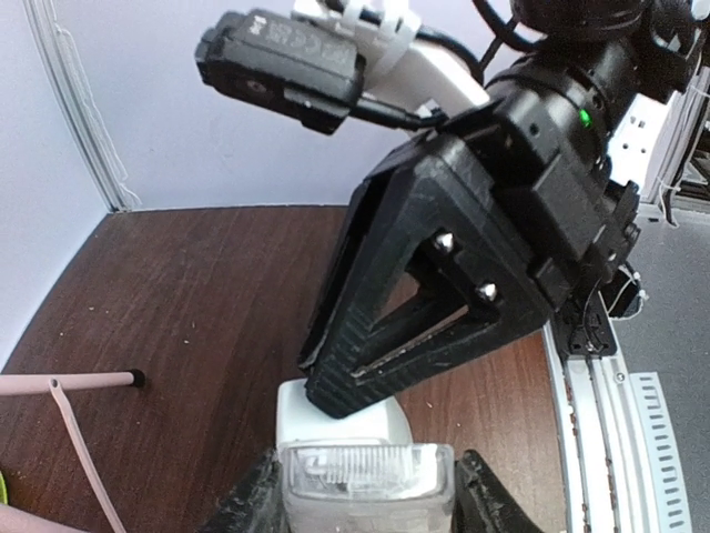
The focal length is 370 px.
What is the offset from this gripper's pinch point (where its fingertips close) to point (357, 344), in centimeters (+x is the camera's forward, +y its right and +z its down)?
(1.4, -0.3, -3.4)

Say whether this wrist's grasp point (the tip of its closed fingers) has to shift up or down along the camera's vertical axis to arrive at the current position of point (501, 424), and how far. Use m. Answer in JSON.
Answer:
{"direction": "down", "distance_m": 0.078}

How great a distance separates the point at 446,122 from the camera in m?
0.107

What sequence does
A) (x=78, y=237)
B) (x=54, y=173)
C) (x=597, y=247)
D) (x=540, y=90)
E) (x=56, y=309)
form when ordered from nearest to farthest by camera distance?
(x=597, y=247), (x=540, y=90), (x=56, y=309), (x=54, y=173), (x=78, y=237)

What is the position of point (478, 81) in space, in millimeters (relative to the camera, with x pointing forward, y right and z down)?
(109, 38, -65)

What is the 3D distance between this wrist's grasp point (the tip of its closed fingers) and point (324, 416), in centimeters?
2.8

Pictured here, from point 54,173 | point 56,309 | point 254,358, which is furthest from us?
point 54,173

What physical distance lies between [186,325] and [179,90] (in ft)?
1.208

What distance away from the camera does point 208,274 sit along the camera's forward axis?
0.454 metres

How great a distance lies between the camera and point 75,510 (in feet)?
0.799

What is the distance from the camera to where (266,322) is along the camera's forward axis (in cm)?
39.8

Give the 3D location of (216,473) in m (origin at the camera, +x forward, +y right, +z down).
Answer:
(0.283, -0.131, 0.173)

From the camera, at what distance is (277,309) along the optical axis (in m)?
0.409

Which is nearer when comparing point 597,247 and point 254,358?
point 597,247

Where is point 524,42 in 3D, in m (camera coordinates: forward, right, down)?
(0.124, 0.066, -0.097)

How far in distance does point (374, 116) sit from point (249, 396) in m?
0.300

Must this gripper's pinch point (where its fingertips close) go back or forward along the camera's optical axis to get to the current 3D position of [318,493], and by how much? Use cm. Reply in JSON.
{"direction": "back", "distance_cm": 1.9}

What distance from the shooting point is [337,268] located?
0.138 metres

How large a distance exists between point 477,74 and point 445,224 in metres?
0.056

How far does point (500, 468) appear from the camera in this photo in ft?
0.899

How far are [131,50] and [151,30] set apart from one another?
0.176 feet

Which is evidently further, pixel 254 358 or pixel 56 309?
pixel 56 309

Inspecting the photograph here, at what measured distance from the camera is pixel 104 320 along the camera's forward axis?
0.410m

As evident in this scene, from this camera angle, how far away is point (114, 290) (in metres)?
0.447

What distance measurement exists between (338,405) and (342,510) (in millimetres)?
41

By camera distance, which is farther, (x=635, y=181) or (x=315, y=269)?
(x=315, y=269)

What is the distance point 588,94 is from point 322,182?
514 mm
